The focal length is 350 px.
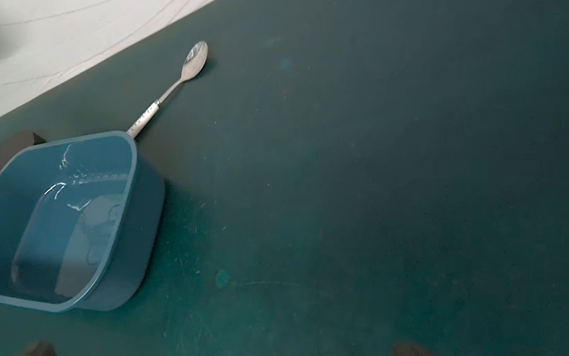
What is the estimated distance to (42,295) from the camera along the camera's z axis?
13.79 inches

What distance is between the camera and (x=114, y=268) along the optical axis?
28.2 cm

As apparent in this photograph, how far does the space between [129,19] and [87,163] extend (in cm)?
24.4

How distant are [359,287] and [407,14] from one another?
24.8 cm

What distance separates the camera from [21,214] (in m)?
0.396

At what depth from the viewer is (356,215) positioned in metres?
0.292

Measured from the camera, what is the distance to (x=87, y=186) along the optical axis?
40.1 centimetres

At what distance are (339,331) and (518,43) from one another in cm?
25.3

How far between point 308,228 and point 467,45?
0.647 feet

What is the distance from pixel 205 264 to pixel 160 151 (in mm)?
151

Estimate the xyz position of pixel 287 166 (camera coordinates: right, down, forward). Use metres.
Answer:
(0.000, -0.010, 0.329)

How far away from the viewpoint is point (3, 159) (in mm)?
480

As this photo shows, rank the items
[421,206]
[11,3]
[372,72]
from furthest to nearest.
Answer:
[11,3]
[372,72]
[421,206]

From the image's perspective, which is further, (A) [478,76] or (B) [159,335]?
(A) [478,76]

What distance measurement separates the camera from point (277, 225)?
1.007ft

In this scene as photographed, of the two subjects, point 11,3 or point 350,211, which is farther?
point 11,3

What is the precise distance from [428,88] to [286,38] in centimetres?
16.5

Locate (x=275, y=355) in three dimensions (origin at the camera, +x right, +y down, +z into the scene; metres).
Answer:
(-0.009, 0.121, 0.262)

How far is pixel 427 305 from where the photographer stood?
25.2cm

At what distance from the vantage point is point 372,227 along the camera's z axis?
284mm

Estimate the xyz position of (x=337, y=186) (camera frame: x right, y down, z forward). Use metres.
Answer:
(0.040, 0.006, 0.307)

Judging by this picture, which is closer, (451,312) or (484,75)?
(451,312)

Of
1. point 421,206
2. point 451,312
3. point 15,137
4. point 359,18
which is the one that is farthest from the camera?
point 15,137
